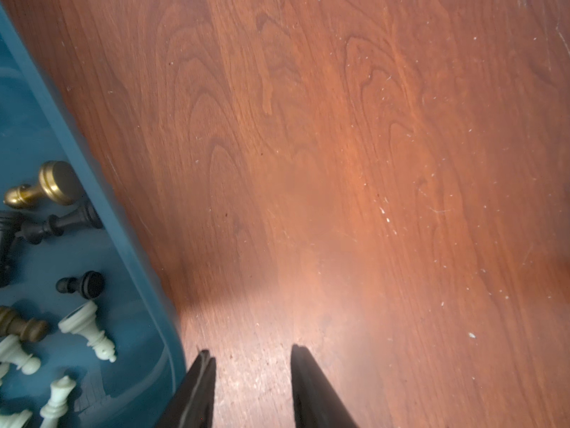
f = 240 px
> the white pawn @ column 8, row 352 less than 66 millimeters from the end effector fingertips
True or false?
False.
